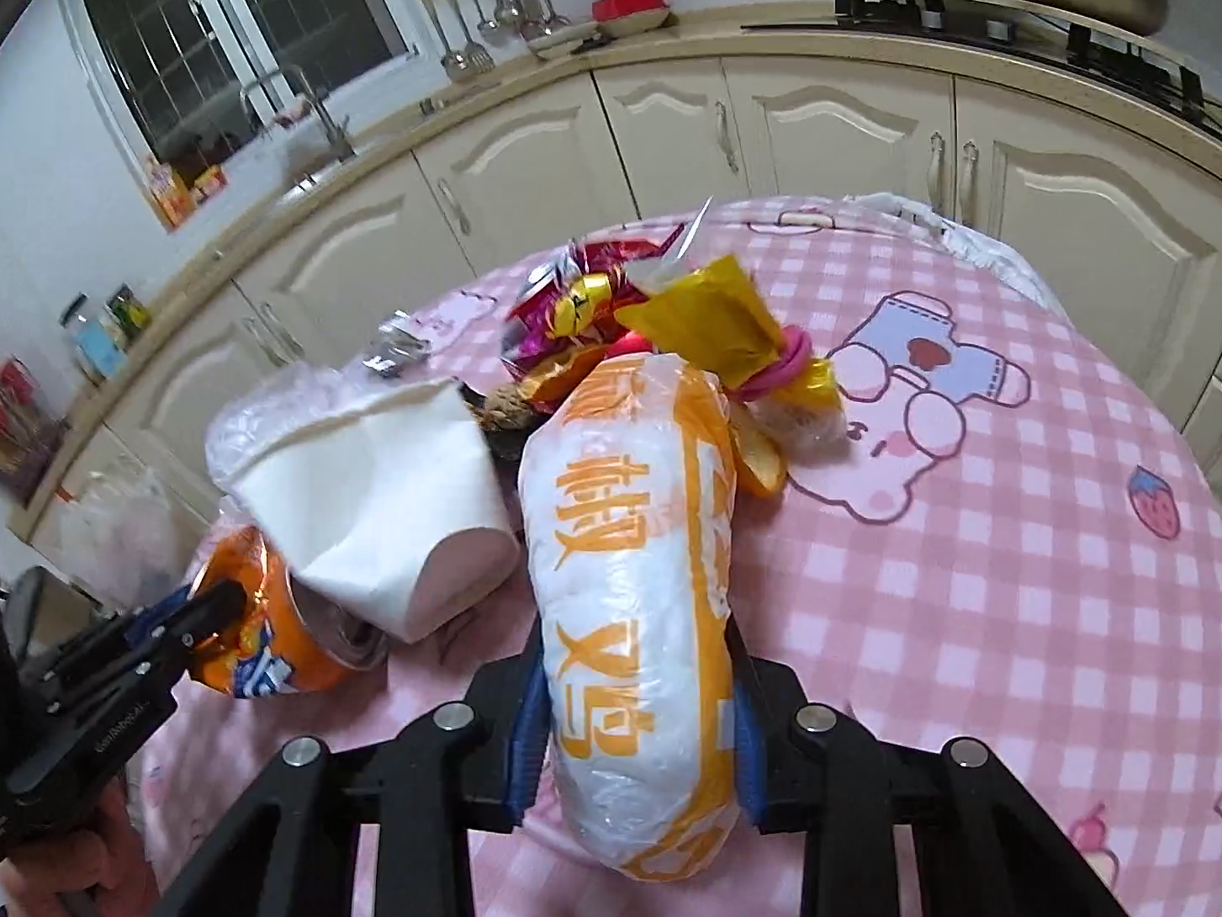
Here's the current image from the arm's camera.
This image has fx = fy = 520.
[request] What distance separates the white-orange bag near (x=630, y=479) from the camera, in cm?
[reply] I'd estimate 10.6 cm.
[request] Is the white-orange bag near (x=630, y=479)'s width under 2.3 cm?
[reply] No.
